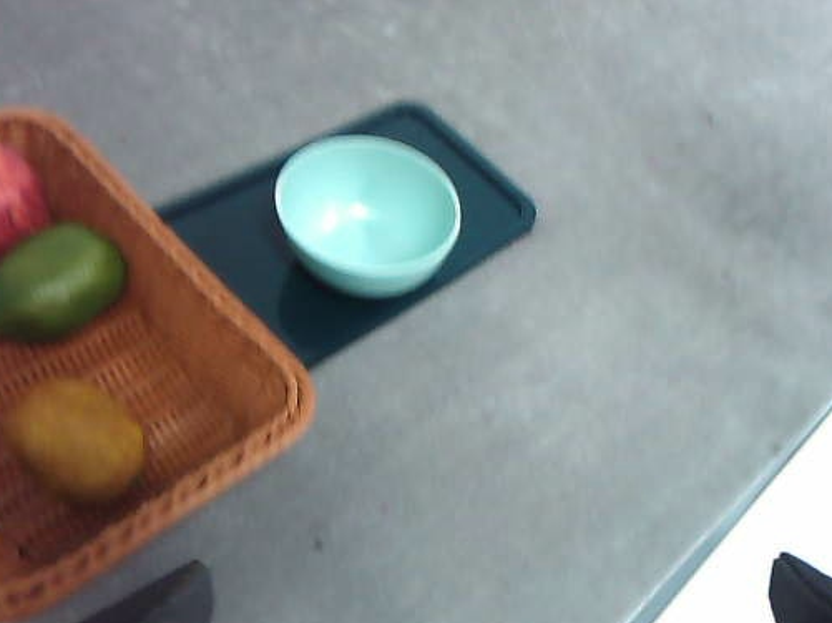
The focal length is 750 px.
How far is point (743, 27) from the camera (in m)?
0.818
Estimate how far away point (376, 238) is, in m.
0.553
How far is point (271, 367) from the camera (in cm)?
41.1
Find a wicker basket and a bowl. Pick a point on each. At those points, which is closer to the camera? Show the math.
Wicker basket: pixel (218, 391), depth ≈ 44.8 cm
Bowl: pixel (366, 205), depth ≈ 55.2 cm
Compare the depths: 44.8 < 55.2
Closer: wicker basket
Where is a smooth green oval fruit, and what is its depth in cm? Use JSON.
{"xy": [58, 278], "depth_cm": 41.8}
